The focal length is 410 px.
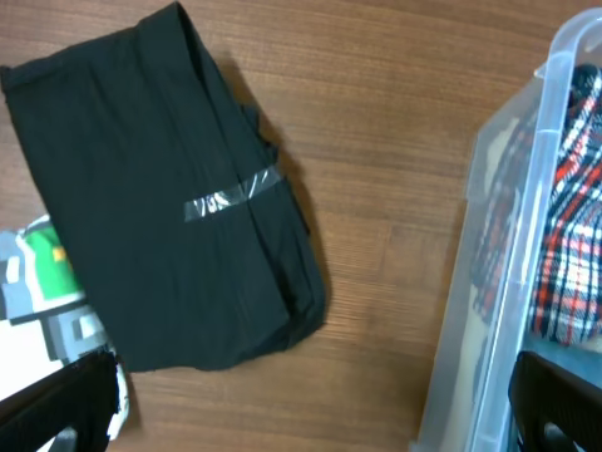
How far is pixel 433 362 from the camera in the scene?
332 mm

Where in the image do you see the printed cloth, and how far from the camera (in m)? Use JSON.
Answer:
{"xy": [28, 270], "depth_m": 0.299}

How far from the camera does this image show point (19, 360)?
0.983 ft

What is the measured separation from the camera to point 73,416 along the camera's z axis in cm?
8.1

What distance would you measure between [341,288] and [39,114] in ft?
0.835

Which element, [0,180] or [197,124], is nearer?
[197,124]

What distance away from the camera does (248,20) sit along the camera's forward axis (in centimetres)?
34.5

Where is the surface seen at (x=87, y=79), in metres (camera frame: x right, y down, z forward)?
(-0.147, -0.100, 0.284)

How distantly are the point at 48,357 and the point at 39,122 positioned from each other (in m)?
0.168

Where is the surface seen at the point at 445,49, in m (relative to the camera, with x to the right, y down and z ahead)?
(0.125, -0.152, 0.345)

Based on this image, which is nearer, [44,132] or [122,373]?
[44,132]

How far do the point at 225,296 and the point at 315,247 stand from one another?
3.41 inches

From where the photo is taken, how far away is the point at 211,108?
0.917 feet

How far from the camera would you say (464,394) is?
0.866 ft

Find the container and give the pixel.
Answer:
(497, 252)

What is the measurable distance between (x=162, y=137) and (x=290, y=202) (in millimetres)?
100

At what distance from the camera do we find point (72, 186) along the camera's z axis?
0.293 metres

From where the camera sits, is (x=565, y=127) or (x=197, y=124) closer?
(x=565, y=127)

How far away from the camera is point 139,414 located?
1.072ft

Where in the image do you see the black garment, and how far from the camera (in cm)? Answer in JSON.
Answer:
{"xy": [164, 201], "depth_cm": 29.0}
